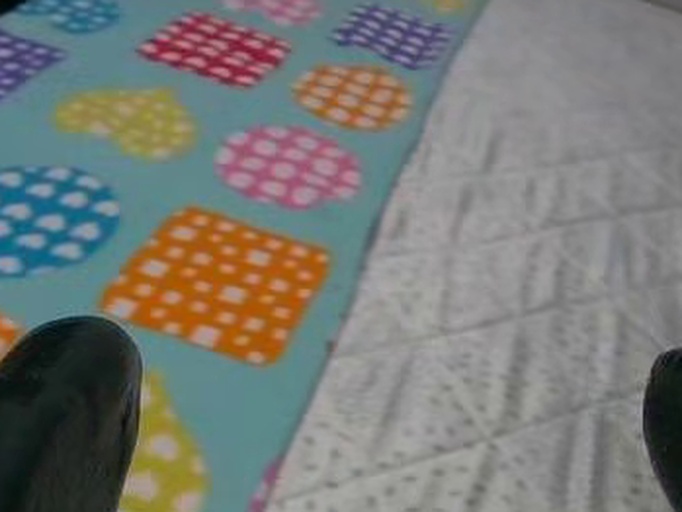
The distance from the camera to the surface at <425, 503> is 47.5 cm.
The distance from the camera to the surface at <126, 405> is 9.5 cm.
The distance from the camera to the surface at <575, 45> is 106.2 cm.
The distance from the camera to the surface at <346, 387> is 53.6 cm.
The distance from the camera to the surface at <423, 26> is 100.5 cm.
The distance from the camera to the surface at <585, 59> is 103.5 cm.
